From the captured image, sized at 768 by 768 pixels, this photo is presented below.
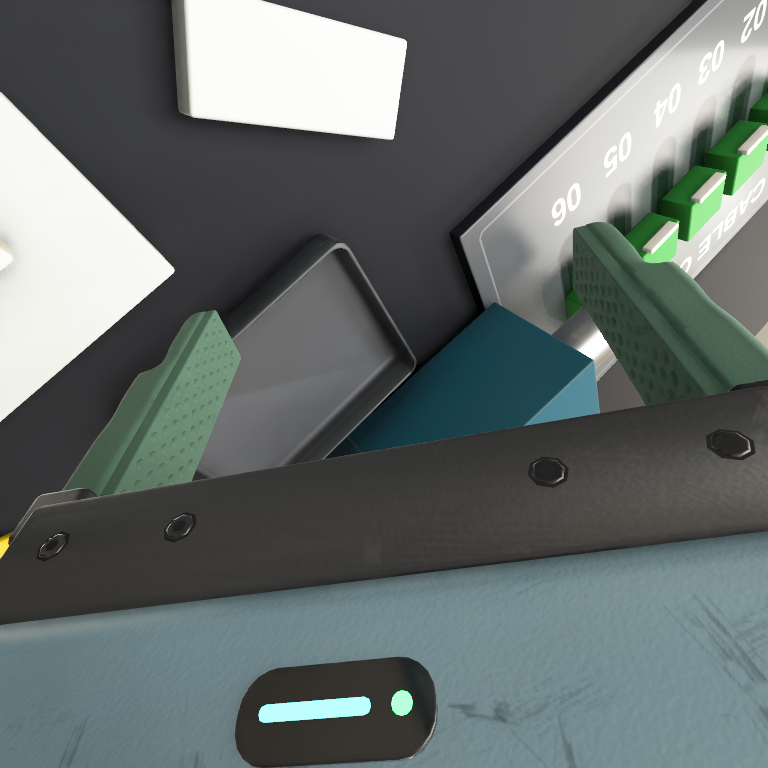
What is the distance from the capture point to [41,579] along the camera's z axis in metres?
0.07

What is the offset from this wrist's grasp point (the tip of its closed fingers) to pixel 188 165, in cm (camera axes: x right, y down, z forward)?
(-10.3, -8.6, 9.6)

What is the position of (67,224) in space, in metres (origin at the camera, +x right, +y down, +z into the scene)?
(-0.132, -0.067, 0.199)

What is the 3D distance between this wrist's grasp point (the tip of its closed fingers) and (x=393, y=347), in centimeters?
25.0

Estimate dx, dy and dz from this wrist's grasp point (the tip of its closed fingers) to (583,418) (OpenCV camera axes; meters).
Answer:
(0.025, 0.032, -0.086)

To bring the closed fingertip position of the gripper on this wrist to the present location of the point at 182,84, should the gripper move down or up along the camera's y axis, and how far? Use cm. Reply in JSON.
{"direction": "up", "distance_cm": 11.1}

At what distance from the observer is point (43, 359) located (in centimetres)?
21.9

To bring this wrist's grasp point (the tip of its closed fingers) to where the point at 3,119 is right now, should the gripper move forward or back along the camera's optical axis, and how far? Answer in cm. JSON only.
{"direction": "forward", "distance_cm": 2.2}

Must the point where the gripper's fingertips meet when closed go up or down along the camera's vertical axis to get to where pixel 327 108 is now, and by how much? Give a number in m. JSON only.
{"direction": "up", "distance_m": 0.120}

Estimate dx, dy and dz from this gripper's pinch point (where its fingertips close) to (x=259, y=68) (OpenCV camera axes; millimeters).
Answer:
(-61, -123, 76)

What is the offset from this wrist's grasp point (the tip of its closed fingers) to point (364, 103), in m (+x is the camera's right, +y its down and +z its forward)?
(-0.013, -0.129, 0.115)

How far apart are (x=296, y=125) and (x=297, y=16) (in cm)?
4.6

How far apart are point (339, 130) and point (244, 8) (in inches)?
2.75

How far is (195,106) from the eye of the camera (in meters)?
0.22

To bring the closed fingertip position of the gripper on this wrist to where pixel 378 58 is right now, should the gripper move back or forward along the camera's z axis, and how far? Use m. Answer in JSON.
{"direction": "forward", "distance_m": 0.107}

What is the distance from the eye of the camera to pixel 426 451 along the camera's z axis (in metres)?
0.07

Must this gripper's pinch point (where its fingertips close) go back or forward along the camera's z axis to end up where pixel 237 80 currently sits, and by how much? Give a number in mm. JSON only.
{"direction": "forward", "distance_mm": 73}

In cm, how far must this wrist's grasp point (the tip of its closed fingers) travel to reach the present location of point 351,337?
22.0

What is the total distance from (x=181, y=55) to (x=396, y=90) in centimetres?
11.6

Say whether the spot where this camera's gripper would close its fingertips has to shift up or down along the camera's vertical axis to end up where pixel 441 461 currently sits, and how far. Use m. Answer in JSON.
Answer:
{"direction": "down", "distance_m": 0.037}
